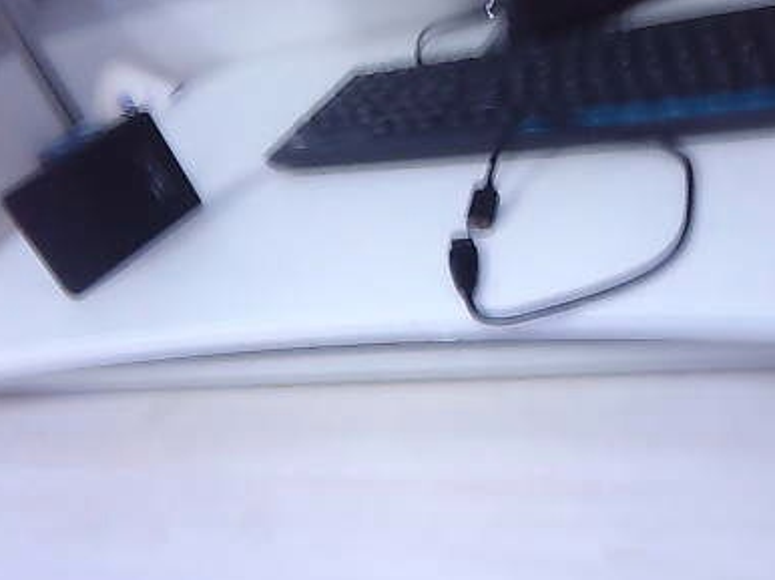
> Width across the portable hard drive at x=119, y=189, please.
8.1 cm
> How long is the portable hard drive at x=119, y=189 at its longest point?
That's around 11.5 cm.
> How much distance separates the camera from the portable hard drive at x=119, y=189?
Roughly 63.2 cm from the viewpoint.
